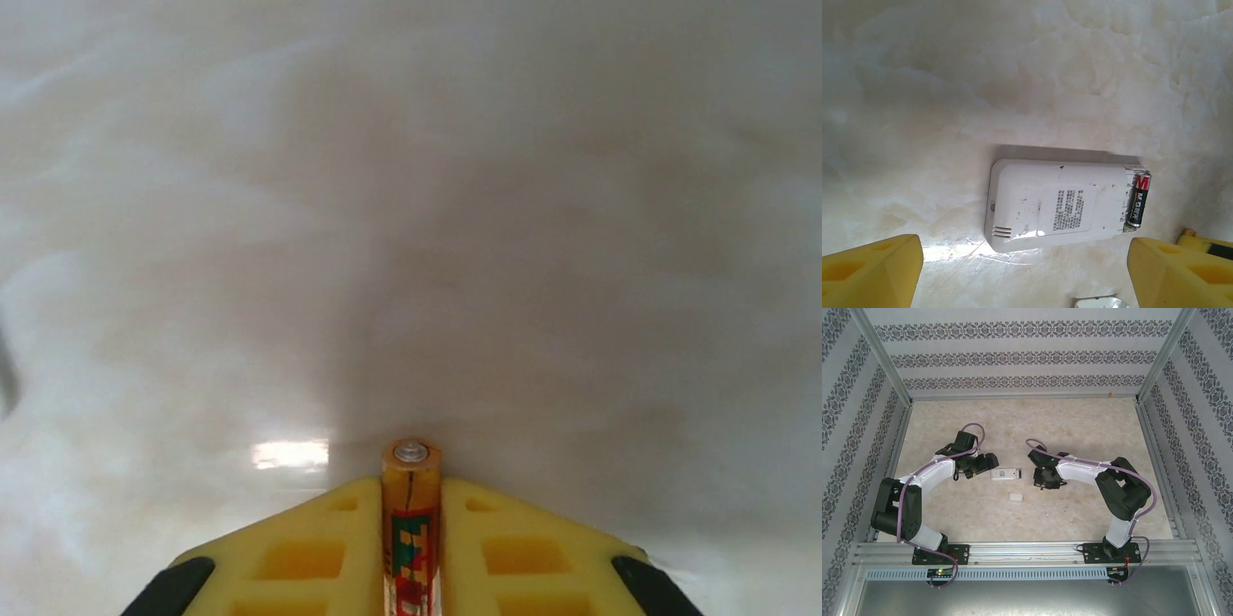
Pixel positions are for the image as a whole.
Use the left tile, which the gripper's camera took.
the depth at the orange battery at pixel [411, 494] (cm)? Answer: I'd estimate 8 centimetres.
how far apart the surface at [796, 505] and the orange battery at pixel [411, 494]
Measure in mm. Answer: My estimate is 63 millimetres.
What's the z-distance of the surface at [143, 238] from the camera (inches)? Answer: Close to 3 inches.
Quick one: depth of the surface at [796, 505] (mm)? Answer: I'd say 82 millimetres.
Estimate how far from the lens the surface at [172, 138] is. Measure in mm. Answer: The depth is 82 millimetres.
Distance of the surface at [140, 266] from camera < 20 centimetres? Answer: Yes.
